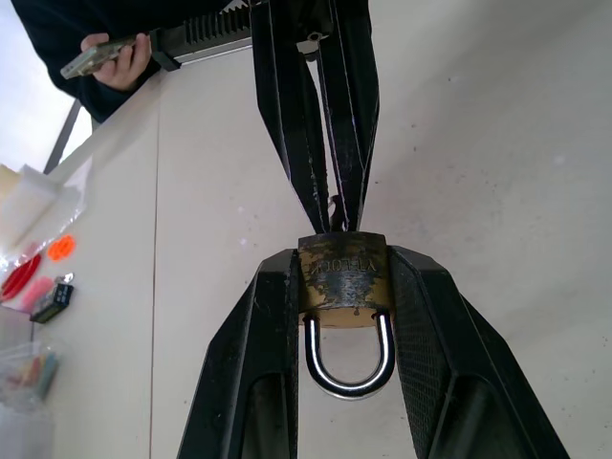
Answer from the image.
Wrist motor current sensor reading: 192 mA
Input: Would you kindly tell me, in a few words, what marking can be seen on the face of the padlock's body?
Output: Faint, worn lettering
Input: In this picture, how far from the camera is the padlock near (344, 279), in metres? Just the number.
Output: 0.087
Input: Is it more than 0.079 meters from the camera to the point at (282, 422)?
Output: Nope
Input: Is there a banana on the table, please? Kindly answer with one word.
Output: No
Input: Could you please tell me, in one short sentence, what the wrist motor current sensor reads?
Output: The wrist motor current sensor reads 192 mA.
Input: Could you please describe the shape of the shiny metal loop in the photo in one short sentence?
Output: The shiny metal loop is U-shaped.
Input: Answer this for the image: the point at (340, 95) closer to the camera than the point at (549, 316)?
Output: Yep
